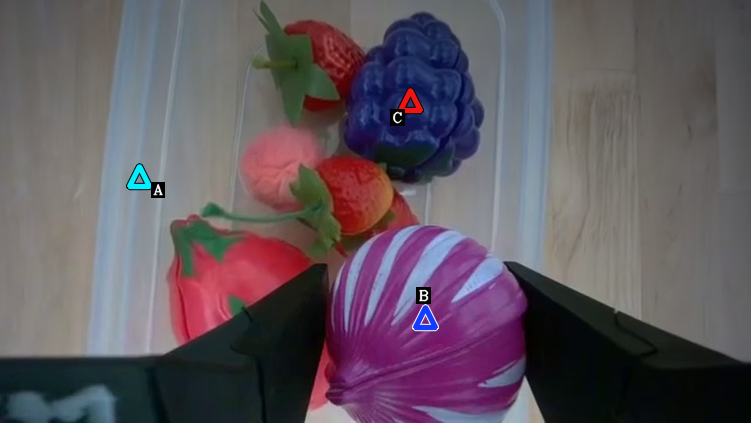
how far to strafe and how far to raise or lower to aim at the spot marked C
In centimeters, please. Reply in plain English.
Approximately 0.1 centimeters to the left and 4.7 centimeters up.
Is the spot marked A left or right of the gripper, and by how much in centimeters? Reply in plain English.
About 10.2 centimeters to the left, I think.
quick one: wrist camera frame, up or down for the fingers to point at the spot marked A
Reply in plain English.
Up, toward the spot marked A.
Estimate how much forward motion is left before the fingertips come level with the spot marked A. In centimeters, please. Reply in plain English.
4.5 centimeters ahead.
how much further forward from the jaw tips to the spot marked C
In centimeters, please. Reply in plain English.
2.6 centimeters along the approach axis.
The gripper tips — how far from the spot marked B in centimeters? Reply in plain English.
About 3.2 centimeters from the spot marked B.
